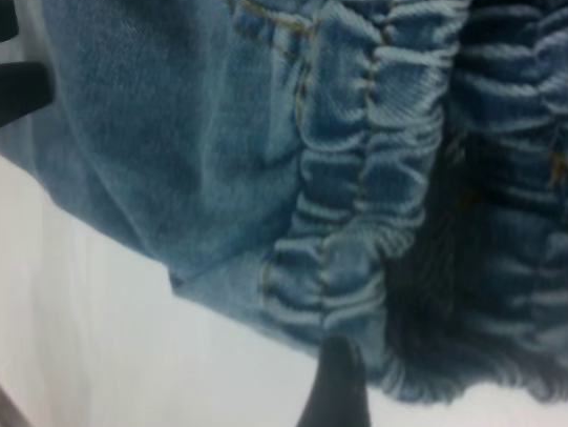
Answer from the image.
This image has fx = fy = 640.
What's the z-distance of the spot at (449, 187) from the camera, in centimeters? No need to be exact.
16
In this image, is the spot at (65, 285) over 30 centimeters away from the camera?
Yes.
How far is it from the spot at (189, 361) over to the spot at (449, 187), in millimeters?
226
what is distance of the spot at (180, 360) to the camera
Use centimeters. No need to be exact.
36
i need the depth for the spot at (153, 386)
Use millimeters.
396
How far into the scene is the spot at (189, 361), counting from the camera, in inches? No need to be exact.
14
